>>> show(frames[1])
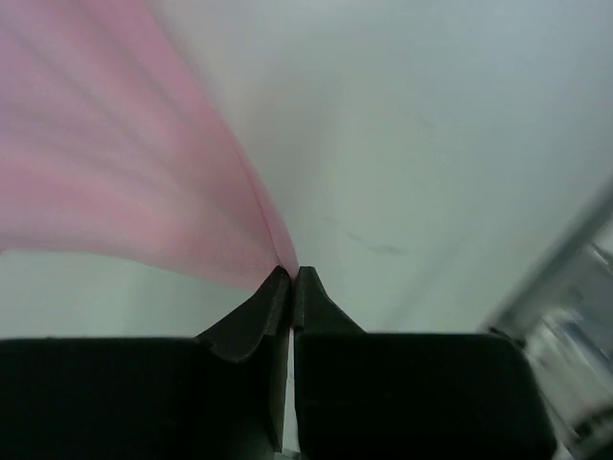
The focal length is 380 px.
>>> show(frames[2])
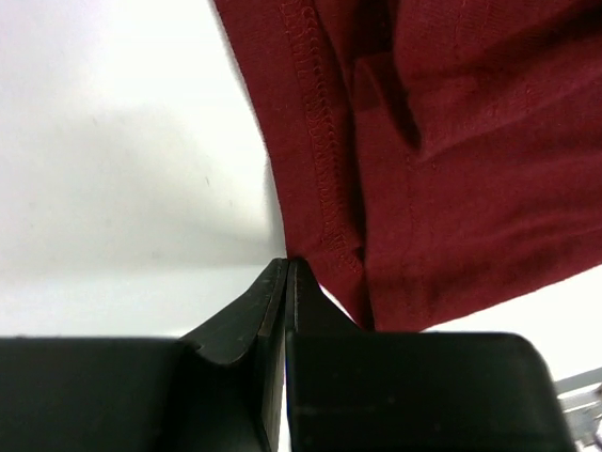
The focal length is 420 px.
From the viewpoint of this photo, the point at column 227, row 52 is 10.2 cm away.
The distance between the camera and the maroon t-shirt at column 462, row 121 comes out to 11.5 cm.
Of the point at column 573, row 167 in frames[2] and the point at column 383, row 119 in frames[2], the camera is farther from the point at column 573, row 167 in frames[2].
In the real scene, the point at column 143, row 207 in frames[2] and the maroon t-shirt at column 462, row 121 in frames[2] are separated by 9.8 cm, point to point.
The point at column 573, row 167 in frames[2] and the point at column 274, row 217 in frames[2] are 10.2 cm apart.
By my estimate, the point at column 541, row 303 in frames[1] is 31.4 cm from the camera.
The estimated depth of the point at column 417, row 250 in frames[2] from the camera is 15.2 cm.
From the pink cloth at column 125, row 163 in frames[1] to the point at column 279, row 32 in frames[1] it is 12.7 cm.
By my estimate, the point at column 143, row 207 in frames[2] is 13.0 cm from the camera.
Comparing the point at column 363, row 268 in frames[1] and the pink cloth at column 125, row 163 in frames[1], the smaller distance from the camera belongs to the pink cloth at column 125, row 163 in frames[1].
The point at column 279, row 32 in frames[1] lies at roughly 22.7 cm from the camera.
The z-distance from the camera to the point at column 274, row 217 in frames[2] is 14.0 cm.
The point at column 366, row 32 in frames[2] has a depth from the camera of 10.4 cm.
